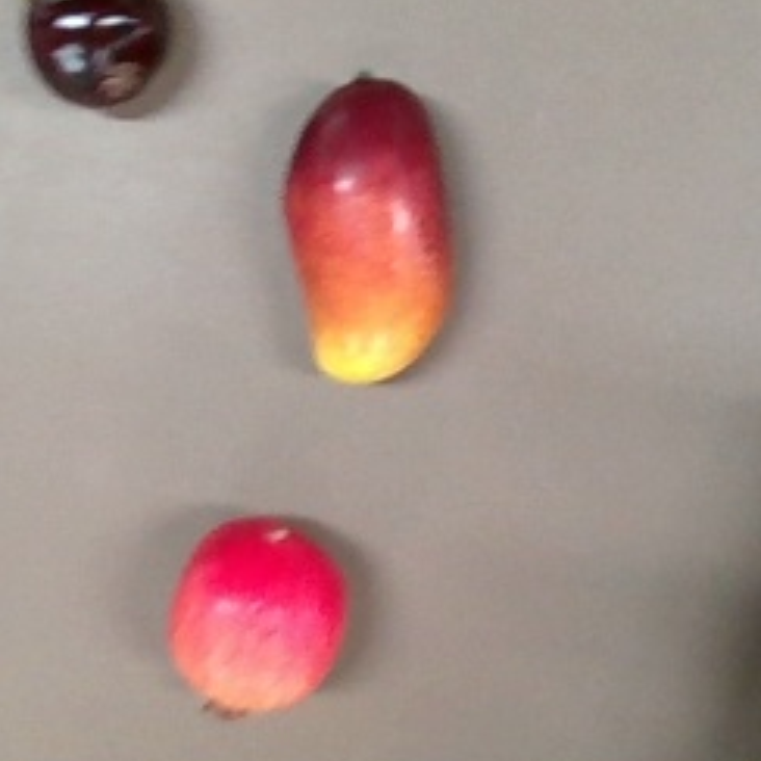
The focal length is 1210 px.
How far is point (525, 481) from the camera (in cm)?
53.5
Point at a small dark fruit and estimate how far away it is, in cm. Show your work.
Position in the image: (101, 35)
Endpoints: (26, 31), (169, 31)
Span in the image = 169 - 26 = 143 px
Actual span: about 5.8 cm
Depth = focal length * actual span / span in the image = 1210 * 5.8 / 143 = 49.1 cm
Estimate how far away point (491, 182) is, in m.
0.519
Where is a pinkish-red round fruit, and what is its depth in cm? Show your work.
Position in the image: (257, 619)
Endpoints: (257, 519), (257, 712)
Span in the image = 712 - 519 = 193 px
Actual span: about 7.9 cm
Depth = focal length * actual span / span in the image = 1210 * 7.9 / 193 = 49.5 cm
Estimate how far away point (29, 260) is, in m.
0.544
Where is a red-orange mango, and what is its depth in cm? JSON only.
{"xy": [369, 232], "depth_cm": 47.4}
